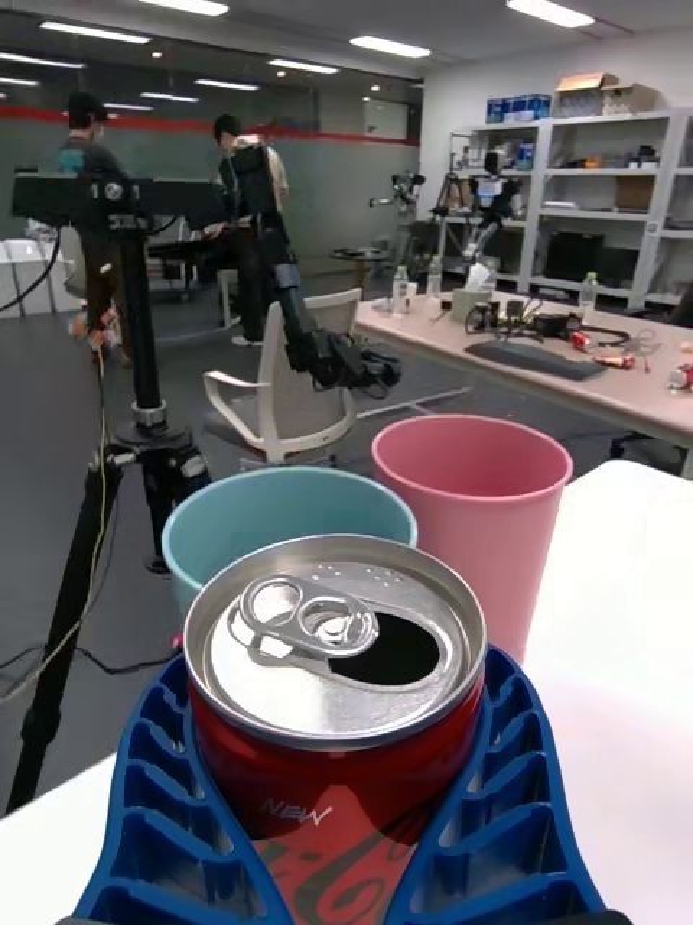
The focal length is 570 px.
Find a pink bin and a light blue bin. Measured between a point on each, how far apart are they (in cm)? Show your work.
Pink bin: pixel (494, 506), depth ≈ 40.4 cm
Light blue bin: pixel (220, 525), depth ≈ 42.2 cm
Difference across the image ≈ 20.0 cm
Depth difference = 42.2 - 40.4 = 1.8 cm
Straight-line distance = √(difference across the image² + depth difference²) = √(20.0² + 1.8²) = 20.1 cm
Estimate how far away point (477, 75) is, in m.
7.069
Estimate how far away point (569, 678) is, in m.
0.540
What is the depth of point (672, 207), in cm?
608.8
